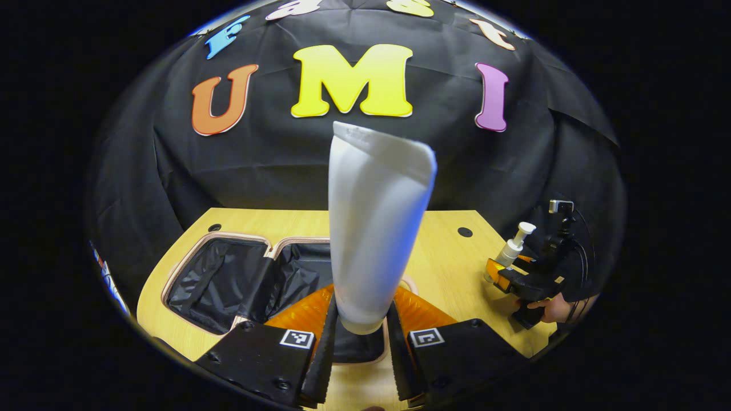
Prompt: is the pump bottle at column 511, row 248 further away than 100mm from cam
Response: yes

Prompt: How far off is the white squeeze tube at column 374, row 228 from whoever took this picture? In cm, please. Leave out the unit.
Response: 6.3

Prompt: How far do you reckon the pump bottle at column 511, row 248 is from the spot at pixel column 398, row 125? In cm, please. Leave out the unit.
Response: 44.7

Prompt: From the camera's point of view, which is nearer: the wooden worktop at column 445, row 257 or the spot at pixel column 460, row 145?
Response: wooden worktop at column 445, row 257

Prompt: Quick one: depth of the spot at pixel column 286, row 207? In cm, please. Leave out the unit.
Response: 58.6

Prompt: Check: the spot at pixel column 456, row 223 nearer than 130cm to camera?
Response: yes

